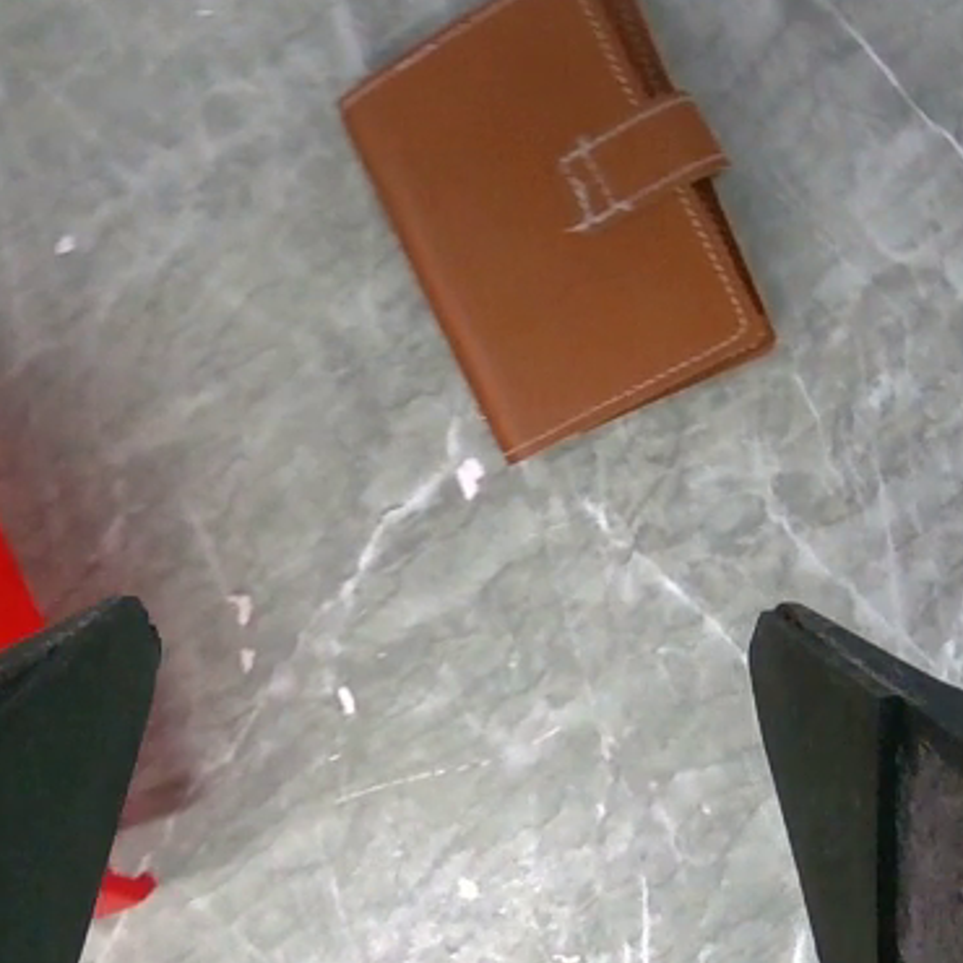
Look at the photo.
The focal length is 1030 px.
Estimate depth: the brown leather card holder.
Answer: 25 cm
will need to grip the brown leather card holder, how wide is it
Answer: 8 cm
